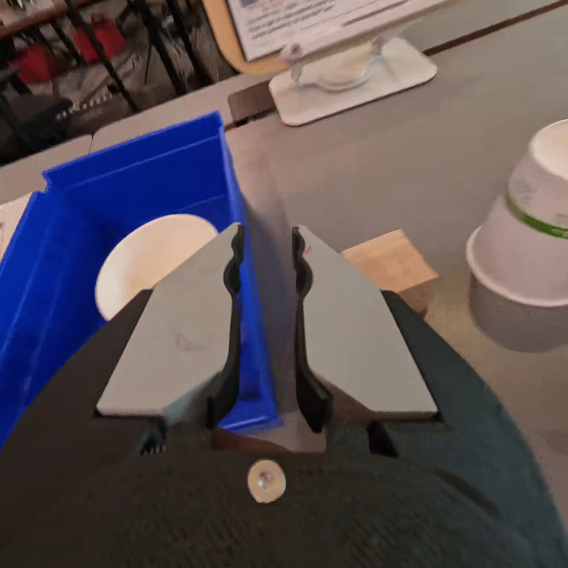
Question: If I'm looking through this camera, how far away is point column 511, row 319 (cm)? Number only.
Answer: 25.5

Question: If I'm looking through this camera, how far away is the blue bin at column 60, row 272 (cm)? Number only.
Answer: 31.9

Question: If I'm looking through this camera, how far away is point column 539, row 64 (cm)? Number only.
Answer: 39.8

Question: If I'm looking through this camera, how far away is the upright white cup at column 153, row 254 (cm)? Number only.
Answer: 21.7

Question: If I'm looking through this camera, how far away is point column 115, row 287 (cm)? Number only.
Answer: 20.8

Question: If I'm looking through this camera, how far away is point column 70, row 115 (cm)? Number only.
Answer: 252.7

